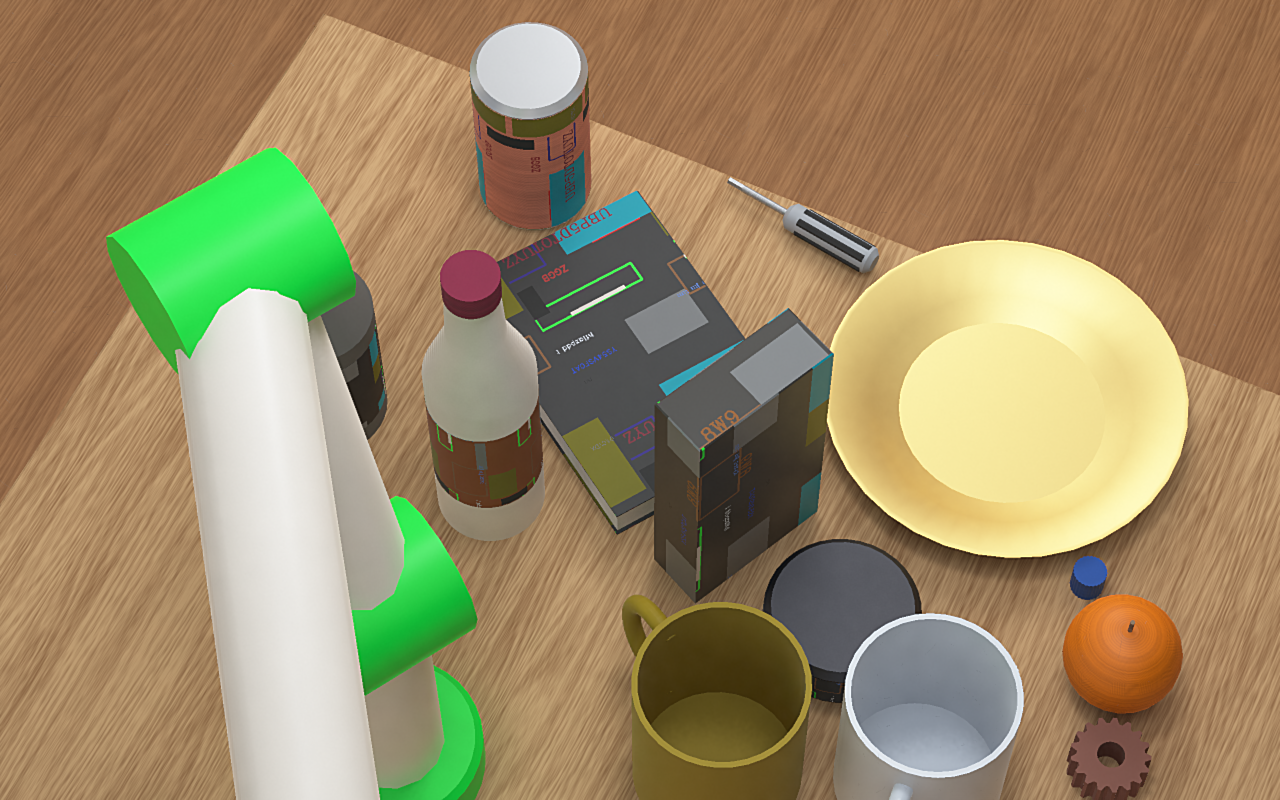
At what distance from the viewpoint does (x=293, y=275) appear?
1279 mm

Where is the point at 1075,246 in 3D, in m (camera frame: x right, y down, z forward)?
(0.359, -0.126, 2.510)

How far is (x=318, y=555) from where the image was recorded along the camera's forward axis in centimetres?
124.0

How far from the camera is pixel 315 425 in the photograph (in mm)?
1268

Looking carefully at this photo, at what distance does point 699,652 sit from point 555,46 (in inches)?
14.02

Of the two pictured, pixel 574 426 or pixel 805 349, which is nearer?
pixel 805 349

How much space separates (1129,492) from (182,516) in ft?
1.721

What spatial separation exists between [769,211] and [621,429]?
18.2 centimetres

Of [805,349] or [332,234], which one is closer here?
[332,234]

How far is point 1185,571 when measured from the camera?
1676mm

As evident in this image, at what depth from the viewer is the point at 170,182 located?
100.12 inches

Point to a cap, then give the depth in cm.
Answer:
(1088, 578), 165.5 cm

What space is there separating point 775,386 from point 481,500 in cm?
20.0

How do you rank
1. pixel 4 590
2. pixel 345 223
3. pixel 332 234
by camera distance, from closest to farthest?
pixel 332 234, pixel 4 590, pixel 345 223

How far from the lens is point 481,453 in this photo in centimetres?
159.7

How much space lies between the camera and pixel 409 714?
1.506 meters

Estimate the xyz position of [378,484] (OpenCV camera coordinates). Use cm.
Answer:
(-11.9, 3.9, 139.3)

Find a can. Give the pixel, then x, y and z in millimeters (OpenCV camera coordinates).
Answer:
[838,604], at (106, 109, 1628)

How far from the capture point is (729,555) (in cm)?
164.9
